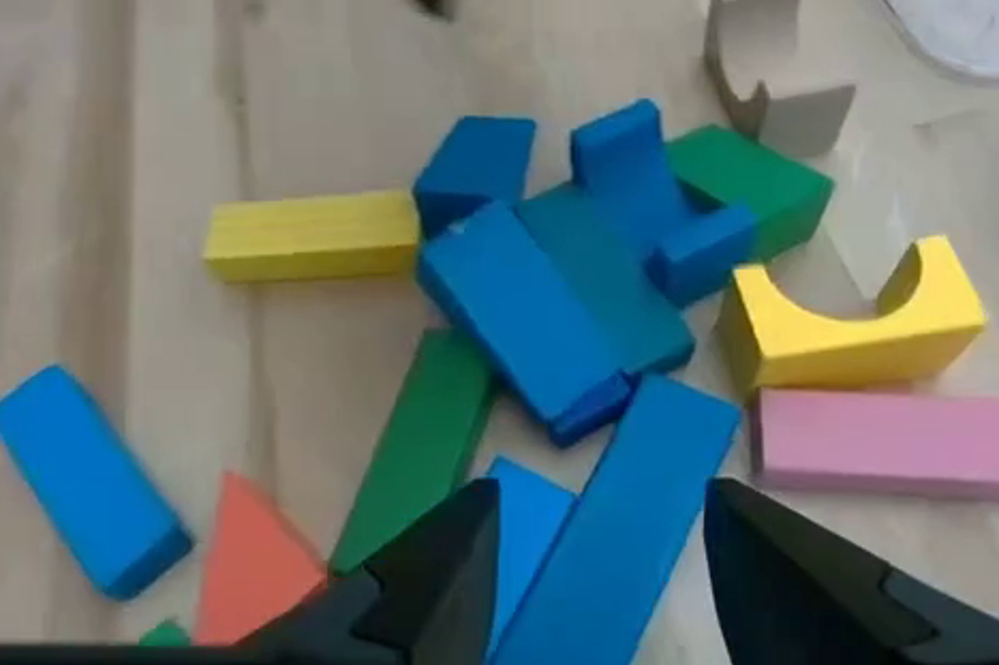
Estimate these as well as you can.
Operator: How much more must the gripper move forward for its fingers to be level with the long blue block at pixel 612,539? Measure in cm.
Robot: The long blue block at pixel 612,539 is 5.9 centimetres ahead.
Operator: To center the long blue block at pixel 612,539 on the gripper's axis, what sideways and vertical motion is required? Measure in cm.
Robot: The sideways and vertical offset from the gripper's axis to the long blue block at pixel 612,539 is 0.8 centimetres right and 4.5 centimetres down.
